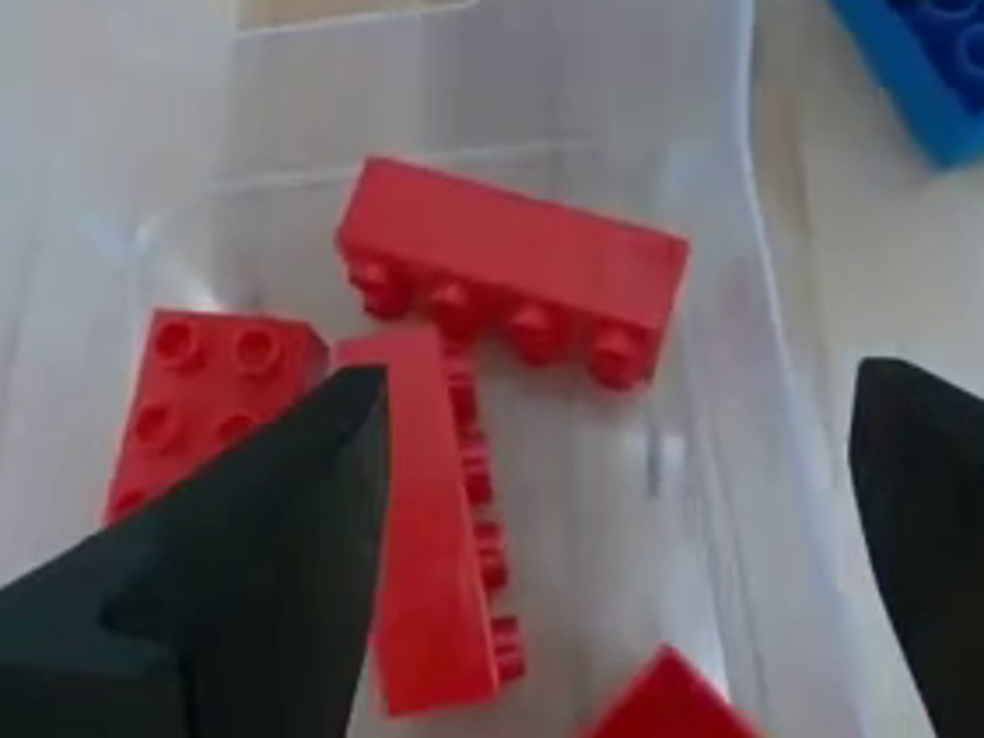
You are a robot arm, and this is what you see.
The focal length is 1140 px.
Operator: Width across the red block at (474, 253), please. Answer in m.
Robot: Just about 0.026 meters.
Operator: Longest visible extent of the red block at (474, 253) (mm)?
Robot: Maybe 63 millimeters.
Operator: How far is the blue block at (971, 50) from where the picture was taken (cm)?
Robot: About 24.3 centimeters from the camera.
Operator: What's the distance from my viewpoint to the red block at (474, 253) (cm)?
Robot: Its depth is about 21.2 centimeters.
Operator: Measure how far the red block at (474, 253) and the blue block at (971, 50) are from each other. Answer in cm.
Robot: My estimate is 11.8 centimeters.
